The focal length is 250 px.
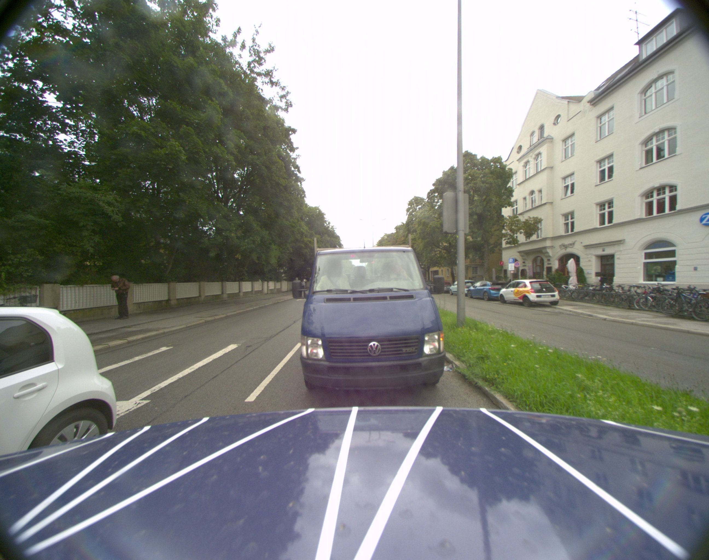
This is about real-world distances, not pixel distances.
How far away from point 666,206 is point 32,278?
35.2 metres

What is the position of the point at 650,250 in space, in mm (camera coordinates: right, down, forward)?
(19741, -2144, 16656)

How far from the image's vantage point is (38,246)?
8.02 metres

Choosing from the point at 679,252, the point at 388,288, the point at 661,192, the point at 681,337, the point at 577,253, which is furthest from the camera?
the point at 577,253

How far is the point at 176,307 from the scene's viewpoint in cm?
1439

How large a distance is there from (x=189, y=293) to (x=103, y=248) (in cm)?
603

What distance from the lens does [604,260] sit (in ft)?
67.7

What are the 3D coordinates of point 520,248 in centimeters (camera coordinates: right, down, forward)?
(1916, -392, 2890)

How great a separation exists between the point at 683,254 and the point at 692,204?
9.48 ft

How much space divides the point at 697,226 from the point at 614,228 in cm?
462

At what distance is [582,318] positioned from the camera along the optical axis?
10.7 metres

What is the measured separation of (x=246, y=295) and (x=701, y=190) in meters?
31.9

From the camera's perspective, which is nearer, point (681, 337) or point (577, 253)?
point (681, 337)

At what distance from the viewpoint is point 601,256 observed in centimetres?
2037

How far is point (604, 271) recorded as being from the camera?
20244mm

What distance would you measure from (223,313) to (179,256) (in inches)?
158

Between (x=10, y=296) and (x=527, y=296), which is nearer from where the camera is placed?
(x=10, y=296)

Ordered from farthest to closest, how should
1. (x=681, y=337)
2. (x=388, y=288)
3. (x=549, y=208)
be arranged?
(x=549, y=208) → (x=681, y=337) → (x=388, y=288)

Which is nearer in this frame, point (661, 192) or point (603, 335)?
point (603, 335)

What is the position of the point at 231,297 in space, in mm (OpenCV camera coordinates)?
(-10316, 1220, 20699)

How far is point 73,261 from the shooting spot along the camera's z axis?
30.7 feet

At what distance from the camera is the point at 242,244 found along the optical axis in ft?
45.0

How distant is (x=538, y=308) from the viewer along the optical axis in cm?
1422
